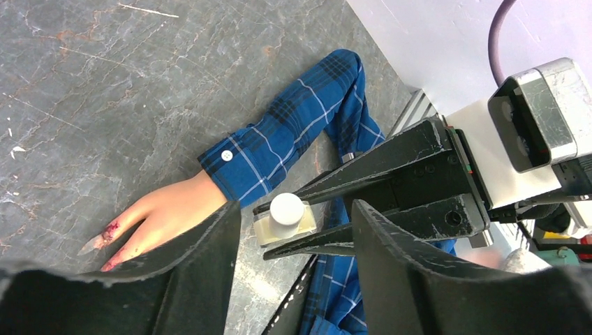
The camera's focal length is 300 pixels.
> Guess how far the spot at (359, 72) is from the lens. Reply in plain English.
In this image, the depth of the spot at (359, 72) is roughly 48.3 centimeters.
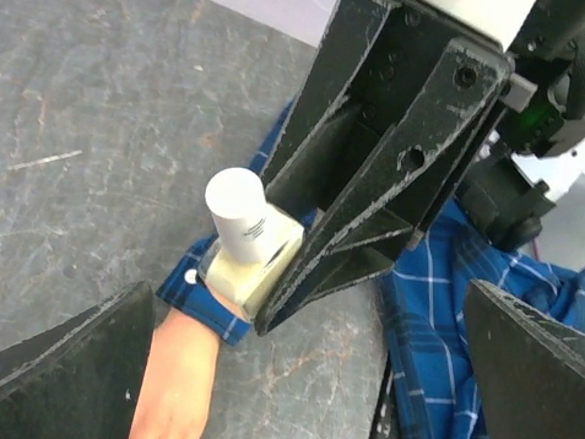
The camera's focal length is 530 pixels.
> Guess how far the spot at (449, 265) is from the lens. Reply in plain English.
In this image, the depth of the spot at (449, 265) is roughly 53.7 centimeters.
